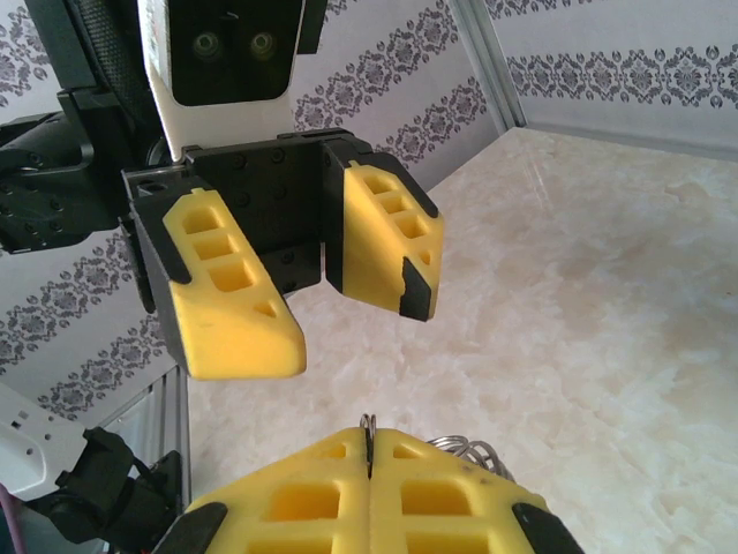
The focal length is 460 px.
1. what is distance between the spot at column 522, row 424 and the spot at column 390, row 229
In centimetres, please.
~29.8 centimetres
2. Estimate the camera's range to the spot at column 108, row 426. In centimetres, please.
~75.6 centimetres
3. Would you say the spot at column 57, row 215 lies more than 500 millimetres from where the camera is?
No
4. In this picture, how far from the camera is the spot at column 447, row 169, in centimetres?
~83.8 centimetres
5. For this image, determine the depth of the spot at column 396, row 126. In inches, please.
~30.4 inches
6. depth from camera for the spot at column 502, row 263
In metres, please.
~0.550 metres
